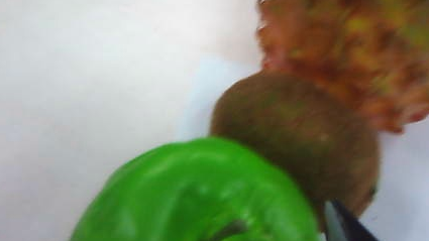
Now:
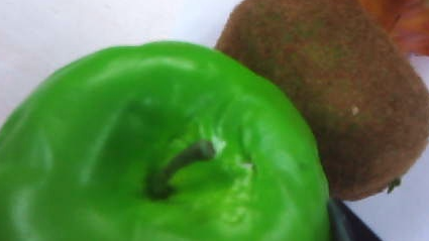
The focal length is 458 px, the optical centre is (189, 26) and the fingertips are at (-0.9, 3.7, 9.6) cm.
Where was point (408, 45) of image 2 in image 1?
[372, 124]
